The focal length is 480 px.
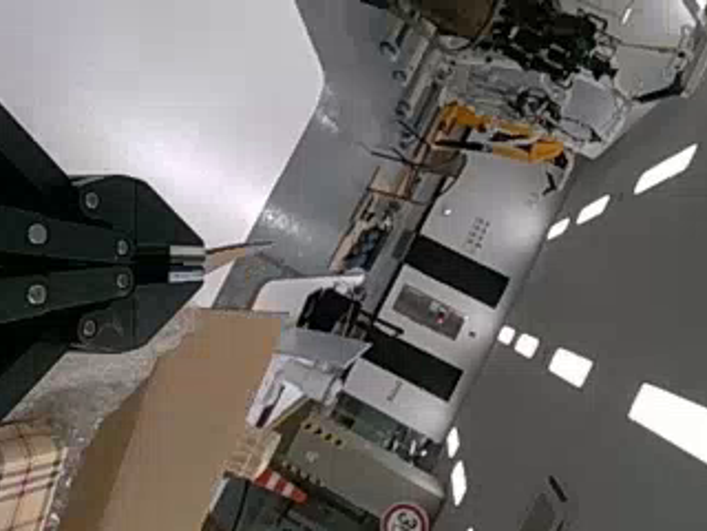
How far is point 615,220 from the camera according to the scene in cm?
603.5

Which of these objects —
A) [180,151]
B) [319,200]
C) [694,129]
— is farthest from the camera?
[694,129]

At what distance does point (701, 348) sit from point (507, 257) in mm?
7318

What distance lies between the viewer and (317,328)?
1.579 m

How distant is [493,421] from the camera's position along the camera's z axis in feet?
23.118

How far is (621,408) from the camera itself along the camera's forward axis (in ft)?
11.527

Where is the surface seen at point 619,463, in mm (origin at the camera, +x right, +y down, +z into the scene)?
(1853, 1381, 3160)

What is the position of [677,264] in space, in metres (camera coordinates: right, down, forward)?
(2.712, -0.009, 3.759)

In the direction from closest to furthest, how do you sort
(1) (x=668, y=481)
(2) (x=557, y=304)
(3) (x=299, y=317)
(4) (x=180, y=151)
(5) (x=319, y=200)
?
(4) (x=180, y=151) < (3) (x=299, y=317) < (1) (x=668, y=481) < (5) (x=319, y=200) < (2) (x=557, y=304)

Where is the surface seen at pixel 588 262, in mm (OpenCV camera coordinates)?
(3238, -46, 6303)

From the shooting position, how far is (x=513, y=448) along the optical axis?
5.621 meters

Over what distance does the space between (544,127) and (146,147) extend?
12.593 feet

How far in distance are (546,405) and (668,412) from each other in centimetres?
245.8

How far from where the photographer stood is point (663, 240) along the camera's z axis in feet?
13.959

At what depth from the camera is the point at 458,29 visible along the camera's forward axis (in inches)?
71.77

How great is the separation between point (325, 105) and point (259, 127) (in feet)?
8.311

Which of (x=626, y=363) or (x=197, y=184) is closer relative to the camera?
(x=197, y=184)

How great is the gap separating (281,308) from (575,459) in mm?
3633

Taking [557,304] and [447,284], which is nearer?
[557,304]

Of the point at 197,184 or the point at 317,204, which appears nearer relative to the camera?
the point at 197,184

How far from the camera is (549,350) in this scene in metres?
6.174

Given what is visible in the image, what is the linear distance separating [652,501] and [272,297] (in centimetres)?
274.8

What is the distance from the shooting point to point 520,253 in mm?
10019
